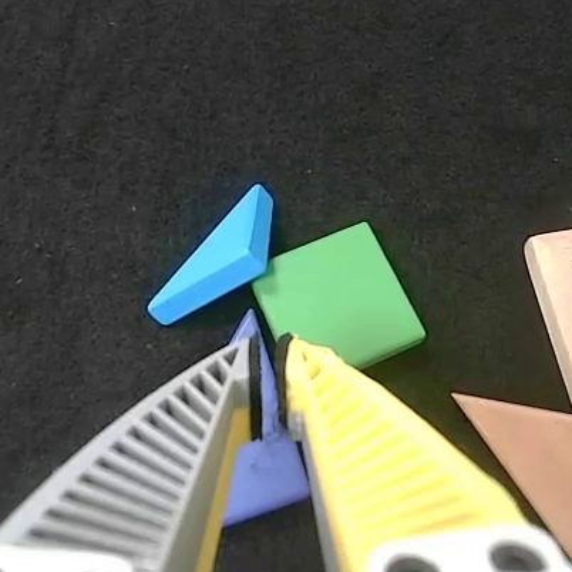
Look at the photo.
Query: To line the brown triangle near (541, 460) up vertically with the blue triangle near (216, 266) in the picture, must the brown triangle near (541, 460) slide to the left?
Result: yes
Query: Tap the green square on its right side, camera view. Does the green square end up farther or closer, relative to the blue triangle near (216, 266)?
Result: closer
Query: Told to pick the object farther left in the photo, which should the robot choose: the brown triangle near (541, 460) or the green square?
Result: the green square
